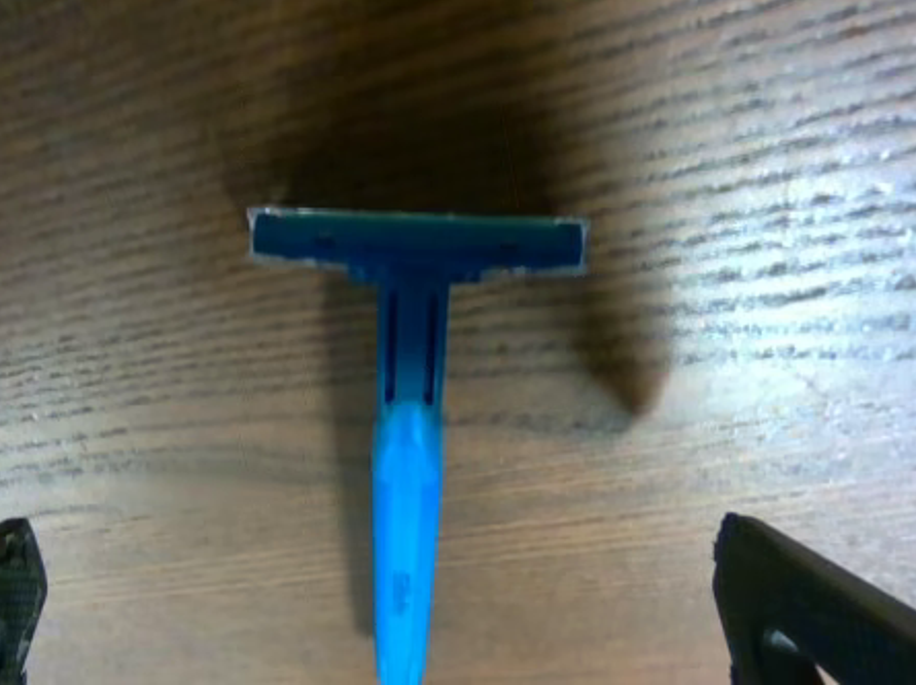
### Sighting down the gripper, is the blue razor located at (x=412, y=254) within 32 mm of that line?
no

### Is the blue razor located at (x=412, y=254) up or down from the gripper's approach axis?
up

